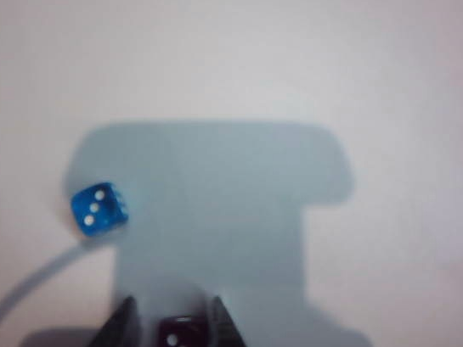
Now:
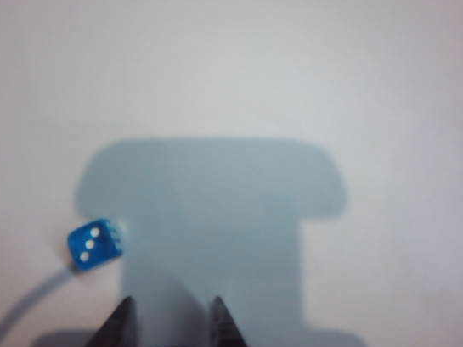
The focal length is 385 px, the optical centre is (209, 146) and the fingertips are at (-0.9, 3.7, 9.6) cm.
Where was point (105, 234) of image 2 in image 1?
[111, 198]
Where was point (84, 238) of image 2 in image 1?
[88, 201]
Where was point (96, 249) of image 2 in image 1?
[101, 214]
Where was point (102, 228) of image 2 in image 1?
[107, 191]
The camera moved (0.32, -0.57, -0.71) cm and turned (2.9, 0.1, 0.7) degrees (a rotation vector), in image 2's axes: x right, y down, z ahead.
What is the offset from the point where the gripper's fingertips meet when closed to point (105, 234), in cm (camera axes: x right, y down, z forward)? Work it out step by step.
Match in image 1: (111, 198)
Lens distortion: small
With the camera's turn undone = (111, 198) rotated by (-2.9, -0.1, -0.7) degrees = (110, 219)
Parallax in y = 219 - 234 = -15 px
Pixels from centre = 219 - 146 = 73 px
Depth = (focal length * move down - pixels from centre * move ahead) / parallax = (385 * (-0.57) - 73 * (-0.71)) / (-15) = (-219.45 - (-51.83)) / (-15) = -167.62 / (-15) = 11.2 cm
Right of the camera = (x - centre x) * depth / focal length = (105 - 209) * 11.2 / 385 = -3.0 cm
Down from the camera = (y - centre y) * depth / focal length = (234 - 146) * 11.2 / 385 = 2.6 cm
Offset = (right, down, depth) - fingertips = (-3.0, 2.6, 11.2) - (-0.9, 3.7, 9.6) = (-2.1, -1.1, 1.6) cm
Is that point where the fingertips would close? no
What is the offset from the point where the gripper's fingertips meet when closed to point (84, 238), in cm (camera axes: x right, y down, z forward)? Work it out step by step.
Match in image 1: (88, 201)
Lens distortion: small
With the camera's turn undone = (88, 201) rotated by (-2.9, -0.1, -0.7) degrees = (87, 223)
Parallax in y = 223 - 238 = -15 px
Pixels from centre = 223 - 146 = 77 px
Depth = (focal length * move down - pixels from centre * move ahead) / parallax = (385 * (-0.57) - 77 * (-0.71)) / (-15) = (-219.45 - (-54.67)) / (-15) = -164.78 / (-15) = 11.0 cm
Right of the camera = (x - centre x) * depth / focal length = (84 - 209) * 11.0 / 385 = -3.6 cm
Down from the camera = (y - centre y) * depth / focal length = (238 - 146) * 11.0 / 385 = 2.6 cm
Offset = (right, down, depth) - fingertips = (-3.6, 2.6, 11.0) - (-0.9, 3.7, 9.6) = (-2.7, -1.1, 1.4) cm
Is that point where the fingertips would close? no
